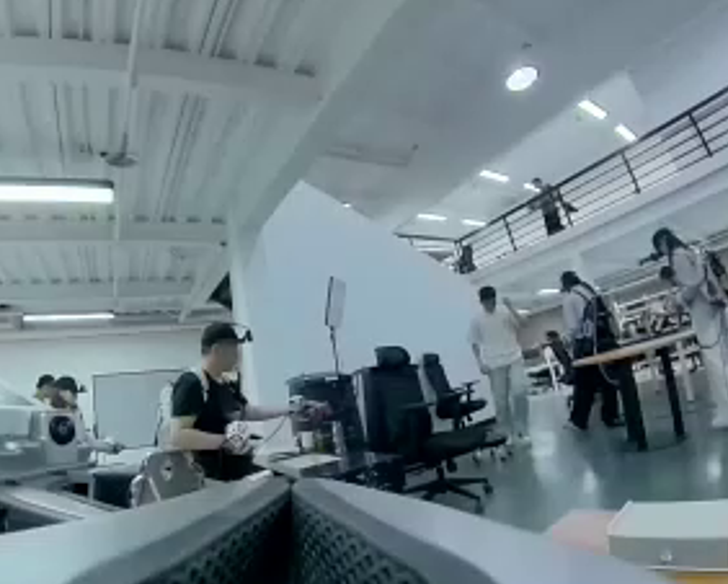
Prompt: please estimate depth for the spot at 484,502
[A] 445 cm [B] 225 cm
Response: [B]

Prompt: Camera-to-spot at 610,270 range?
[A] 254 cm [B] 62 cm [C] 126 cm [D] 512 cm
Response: [D]

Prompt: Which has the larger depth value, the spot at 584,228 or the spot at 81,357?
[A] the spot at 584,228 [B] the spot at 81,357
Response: [A]

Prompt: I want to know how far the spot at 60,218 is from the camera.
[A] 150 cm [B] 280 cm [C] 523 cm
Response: [B]

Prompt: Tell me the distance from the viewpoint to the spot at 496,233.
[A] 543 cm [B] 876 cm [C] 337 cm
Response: [A]

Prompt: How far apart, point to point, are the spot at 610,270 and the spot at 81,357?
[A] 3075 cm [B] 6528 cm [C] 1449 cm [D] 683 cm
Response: [D]

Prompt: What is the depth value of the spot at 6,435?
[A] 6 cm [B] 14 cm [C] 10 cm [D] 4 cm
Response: [B]

